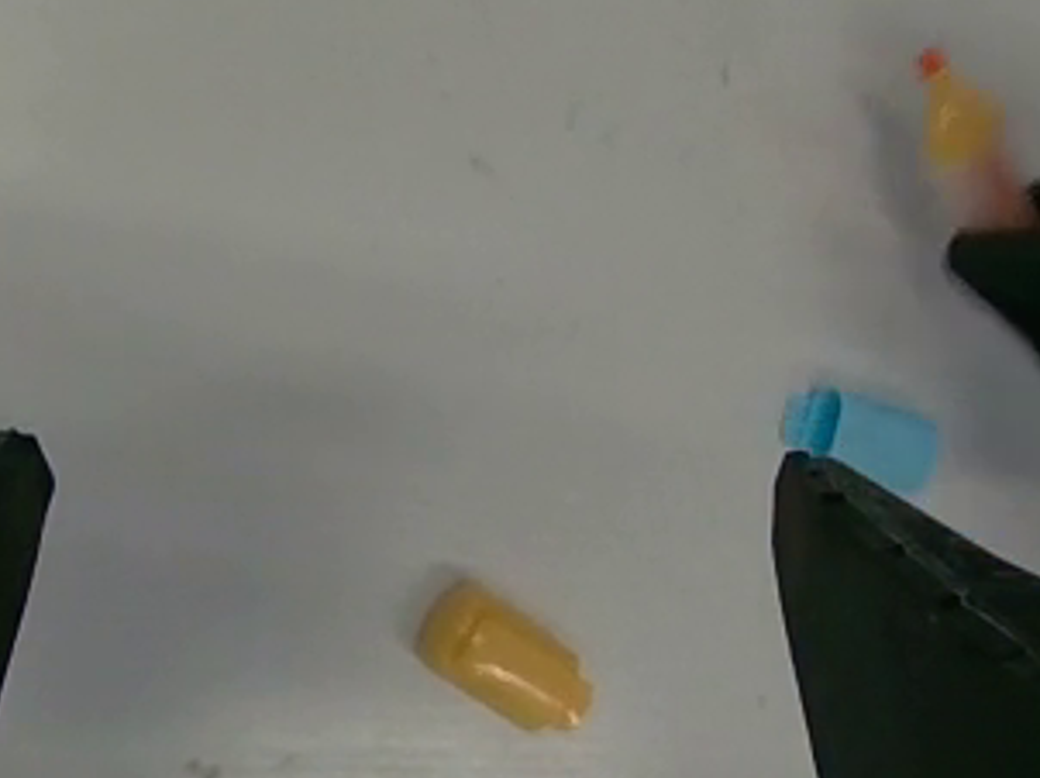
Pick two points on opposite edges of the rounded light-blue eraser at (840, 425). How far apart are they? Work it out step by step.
Physical size ~ 4.7 cm
Endpoints: (788, 403), (934, 465)
Size in pixels = sqrt((934 - 788)**2 + (465 - 403)**2) = 159 px
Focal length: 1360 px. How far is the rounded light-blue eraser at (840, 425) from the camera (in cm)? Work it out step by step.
Depth = focal length * physical size / size in pixels = 1360 * 4.7 / 159 = 40.2 cm
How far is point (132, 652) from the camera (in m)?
0.31
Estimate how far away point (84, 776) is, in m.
0.31
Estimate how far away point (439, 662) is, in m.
0.33
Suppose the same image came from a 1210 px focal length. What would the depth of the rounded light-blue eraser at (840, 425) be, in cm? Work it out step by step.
Depth = focal length * physical size / size in pixels = 1210 * 4.7 / 159 = 35.8 cm
